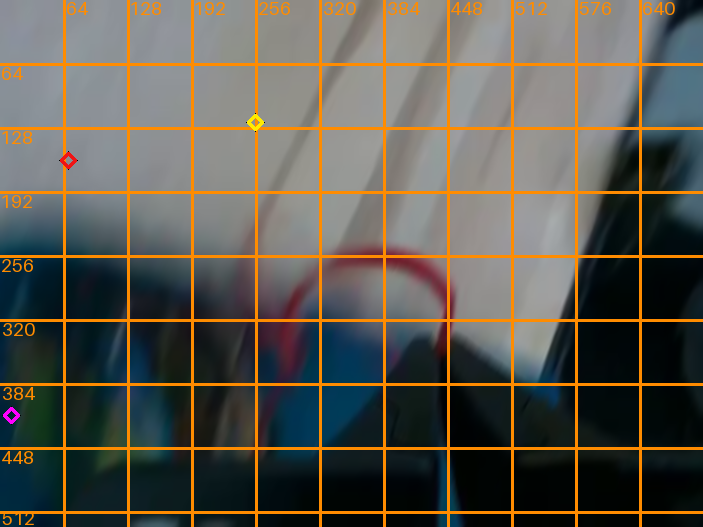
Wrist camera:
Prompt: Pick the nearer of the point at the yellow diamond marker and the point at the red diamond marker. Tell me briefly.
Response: It's the point at the red diamond marker.

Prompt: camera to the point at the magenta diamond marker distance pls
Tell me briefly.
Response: Somewhere near 19.9 centimeters.

